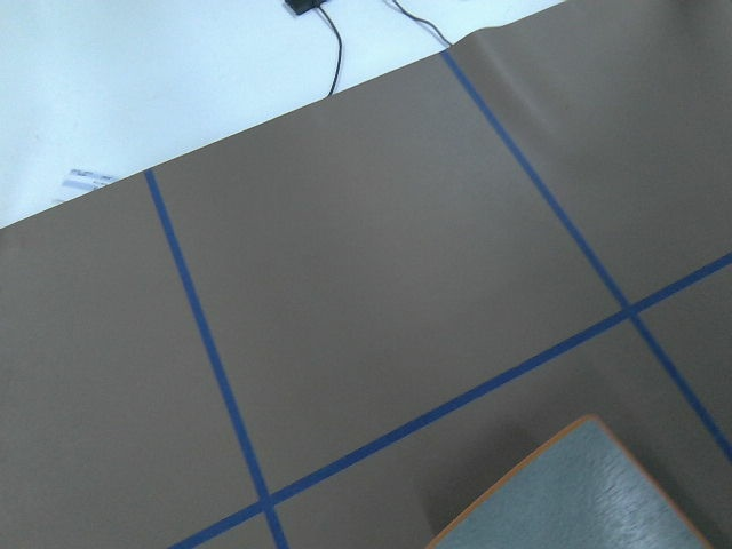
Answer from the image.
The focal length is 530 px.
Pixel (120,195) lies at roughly 62.1 centimeters from the camera.
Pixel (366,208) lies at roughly 61.4 centimeters from the camera.
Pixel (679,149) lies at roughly 64.7 centimeters from the camera.
